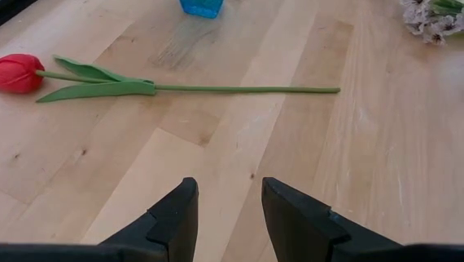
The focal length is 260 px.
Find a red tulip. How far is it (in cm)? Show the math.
Location: (10, 77)
Edge pixels: (11, 92), (16, 54)
Size in the image = sqrt((16 - 11)^2 + (92 - 54)^2) = 38 px
Real size ≈ 3.2 cm
Depth = focal length * real size / size in the image = 260 * 3.2 / 38 = 21.9 cm
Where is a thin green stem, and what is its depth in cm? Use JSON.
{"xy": [163, 87], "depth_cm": 25.1}
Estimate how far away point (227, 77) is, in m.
0.268
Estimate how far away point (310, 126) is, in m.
0.246
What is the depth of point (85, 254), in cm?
3.5
